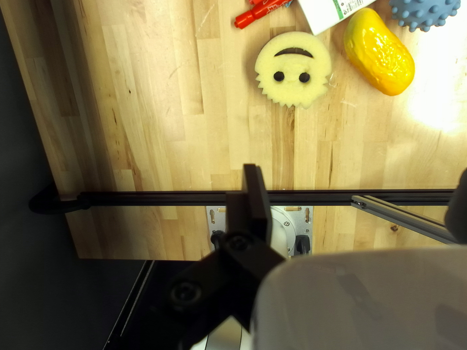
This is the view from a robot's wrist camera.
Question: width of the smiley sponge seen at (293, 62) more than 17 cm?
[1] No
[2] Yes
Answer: 1

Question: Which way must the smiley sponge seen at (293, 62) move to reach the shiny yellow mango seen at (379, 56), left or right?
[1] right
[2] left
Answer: 1

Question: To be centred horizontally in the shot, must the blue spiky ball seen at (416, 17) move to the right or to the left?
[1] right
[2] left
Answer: 2

